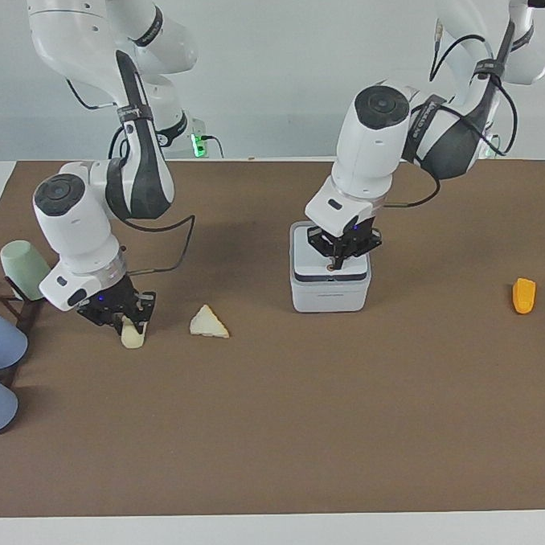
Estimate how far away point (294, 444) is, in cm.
84.1
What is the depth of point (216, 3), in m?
1.549
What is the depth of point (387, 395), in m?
0.896
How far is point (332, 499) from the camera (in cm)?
79.0
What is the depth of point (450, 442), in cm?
84.8
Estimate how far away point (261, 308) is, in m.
0.994
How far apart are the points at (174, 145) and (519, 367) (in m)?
0.998
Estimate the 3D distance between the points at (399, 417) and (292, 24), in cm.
130.1
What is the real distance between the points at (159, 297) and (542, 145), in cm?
177.4
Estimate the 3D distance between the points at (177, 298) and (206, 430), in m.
0.278
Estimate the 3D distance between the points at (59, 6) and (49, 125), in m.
1.380
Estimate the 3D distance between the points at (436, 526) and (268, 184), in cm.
79.5
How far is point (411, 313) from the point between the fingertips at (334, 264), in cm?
21.2
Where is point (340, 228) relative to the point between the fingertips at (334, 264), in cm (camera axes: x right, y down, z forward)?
0.1, -5.4, -21.4
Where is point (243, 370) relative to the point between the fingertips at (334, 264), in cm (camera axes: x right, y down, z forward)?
-17.0, 19.8, 2.1
